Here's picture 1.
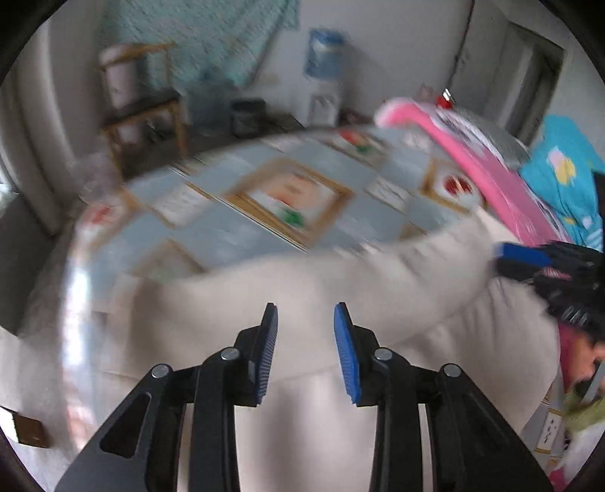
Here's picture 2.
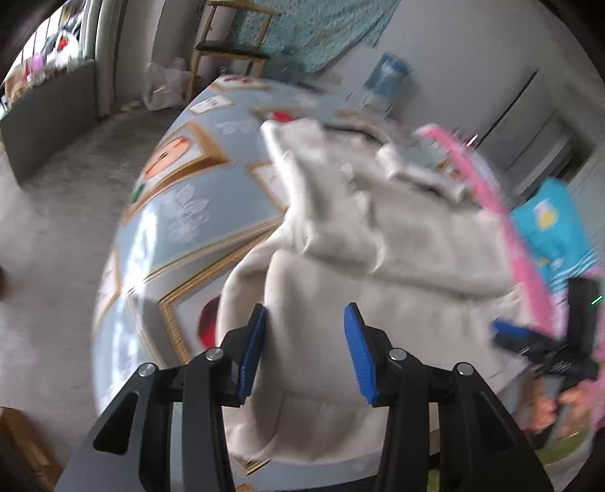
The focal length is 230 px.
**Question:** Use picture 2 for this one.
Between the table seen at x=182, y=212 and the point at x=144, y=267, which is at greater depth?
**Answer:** The table seen at x=182, y=212 is farther.

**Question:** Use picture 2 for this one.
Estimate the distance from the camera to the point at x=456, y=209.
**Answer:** 35 cm.

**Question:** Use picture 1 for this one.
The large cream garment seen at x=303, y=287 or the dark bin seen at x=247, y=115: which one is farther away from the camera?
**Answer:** The dark bin is further away.

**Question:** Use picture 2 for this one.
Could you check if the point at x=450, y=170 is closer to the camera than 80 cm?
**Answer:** Yes

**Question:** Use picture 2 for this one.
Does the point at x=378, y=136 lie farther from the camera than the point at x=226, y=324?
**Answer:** Yes

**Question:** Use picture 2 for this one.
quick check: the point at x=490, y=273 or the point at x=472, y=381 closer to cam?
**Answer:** Closer: the point at x=472, y=381

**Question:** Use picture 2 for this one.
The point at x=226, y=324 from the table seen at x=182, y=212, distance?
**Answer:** I'd say 9 cm.

